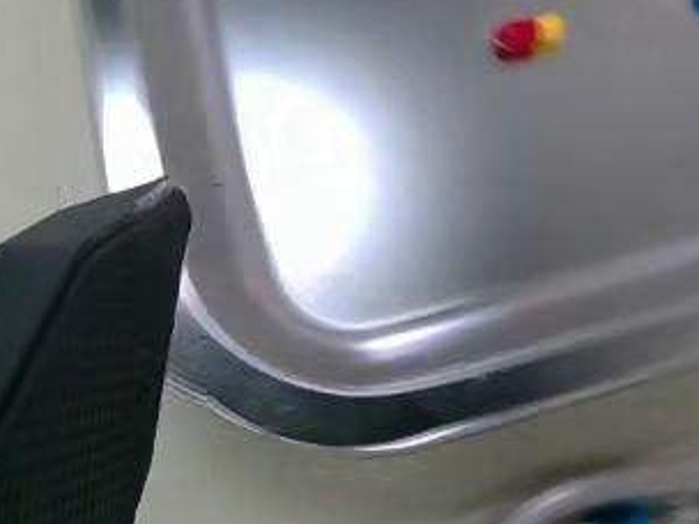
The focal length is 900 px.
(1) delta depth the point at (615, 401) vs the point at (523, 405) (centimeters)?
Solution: 2.6 cm
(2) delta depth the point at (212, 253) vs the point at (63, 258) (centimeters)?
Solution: 12.3 cm
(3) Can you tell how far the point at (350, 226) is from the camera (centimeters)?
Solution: 20.9 cm
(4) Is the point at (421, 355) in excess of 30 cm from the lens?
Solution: no
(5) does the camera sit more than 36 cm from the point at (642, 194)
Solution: no
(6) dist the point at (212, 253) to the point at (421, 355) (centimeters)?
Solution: 5.0 cm
